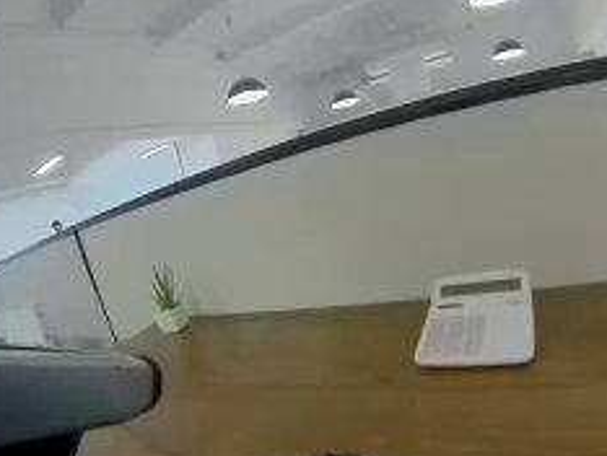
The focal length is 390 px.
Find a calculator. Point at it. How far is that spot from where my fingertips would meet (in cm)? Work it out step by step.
Where the fingertips would meet: pixel (316, 445), depth ≈ 10.7 cm
Calculator: pixel (481, 327), depth ≈ 40.1 cm
Ahead = object depth - fingertip depth = 40.1 - 10.7 = 29.4 cm
Right of the fingertips ≈ 15.6 cm
Down from the fingertips ≈ 1.8 cm
Straight-line distance = sqrt(ahead^2 + right^2 + down^2) = sqrt(29.4^2 + 15.6^2 + 1.8^2) = 33.3 cm
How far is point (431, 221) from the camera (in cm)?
52.0
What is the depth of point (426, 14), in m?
4.70
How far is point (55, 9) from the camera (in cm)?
329.0
